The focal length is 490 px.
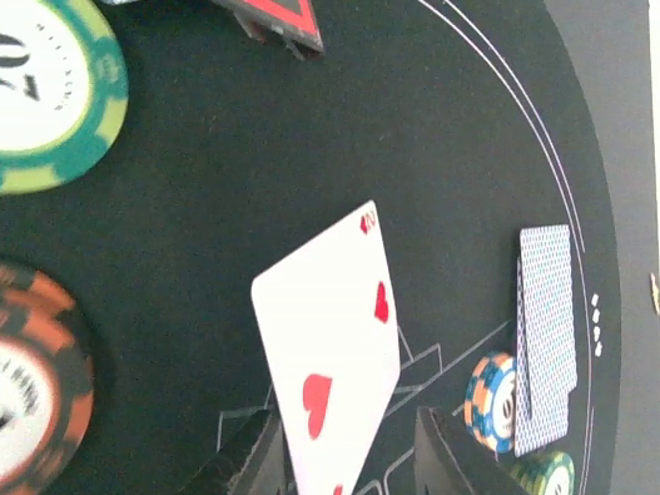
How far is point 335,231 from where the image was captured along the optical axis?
13.3 centimetres

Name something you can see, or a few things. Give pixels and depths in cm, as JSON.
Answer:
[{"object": "green chip", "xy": [18, 79], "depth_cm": 8.1}, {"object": "orange-black chip", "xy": [0, 392], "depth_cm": 8.4}]

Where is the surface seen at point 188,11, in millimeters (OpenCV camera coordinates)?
(-33, -54, 115)

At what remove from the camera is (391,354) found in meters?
0.16

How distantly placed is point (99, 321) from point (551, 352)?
20.3 cm

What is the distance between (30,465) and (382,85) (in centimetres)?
13.5

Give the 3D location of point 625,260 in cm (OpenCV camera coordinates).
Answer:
(19.5, 0.8, 31.8)

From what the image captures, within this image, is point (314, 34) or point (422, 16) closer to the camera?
point (314, 34)

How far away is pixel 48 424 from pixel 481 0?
0.653ft

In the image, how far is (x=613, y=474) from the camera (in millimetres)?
326

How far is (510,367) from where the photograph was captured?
0.661 feet

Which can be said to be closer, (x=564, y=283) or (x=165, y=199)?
(x=165, y=199)

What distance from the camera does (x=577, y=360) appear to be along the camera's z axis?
271 millimetres

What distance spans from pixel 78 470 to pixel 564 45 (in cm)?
26.3

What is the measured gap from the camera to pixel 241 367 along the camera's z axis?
0.13m

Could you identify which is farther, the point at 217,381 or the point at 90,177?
the point at 217,381

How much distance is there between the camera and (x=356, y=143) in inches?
5.97

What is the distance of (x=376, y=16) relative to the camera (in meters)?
0.15
